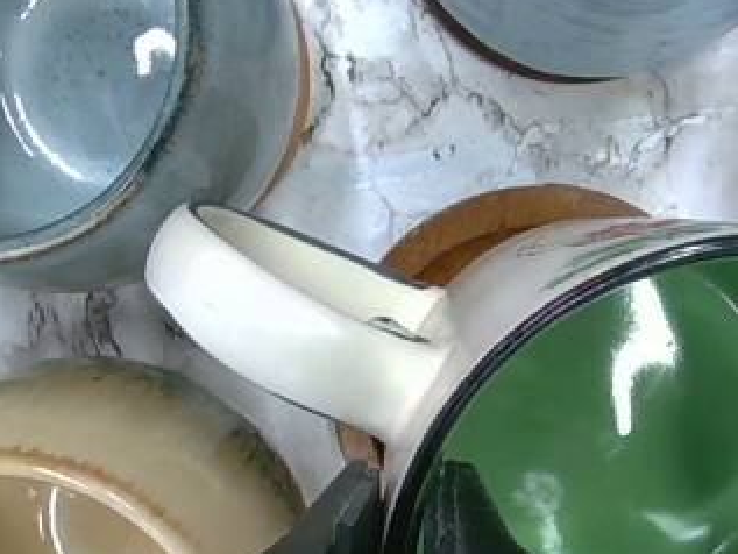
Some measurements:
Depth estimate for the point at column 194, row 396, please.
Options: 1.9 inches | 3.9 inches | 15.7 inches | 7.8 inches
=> 7.8 inches
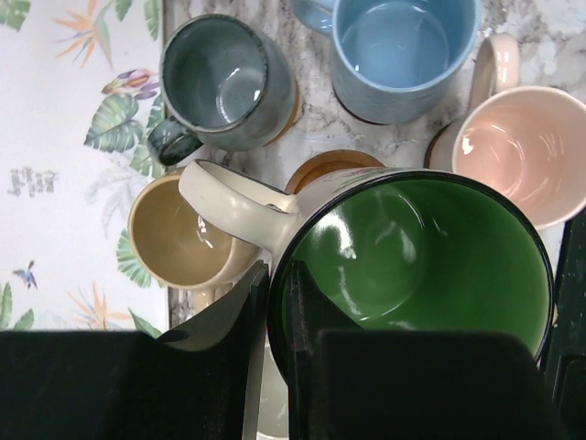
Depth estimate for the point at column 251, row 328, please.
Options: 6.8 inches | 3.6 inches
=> 3.6 inches
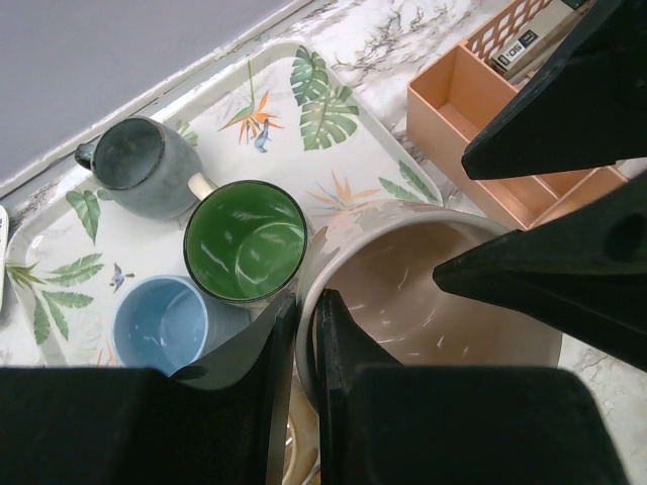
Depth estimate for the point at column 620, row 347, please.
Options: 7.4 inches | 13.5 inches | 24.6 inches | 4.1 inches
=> 4.1 inches
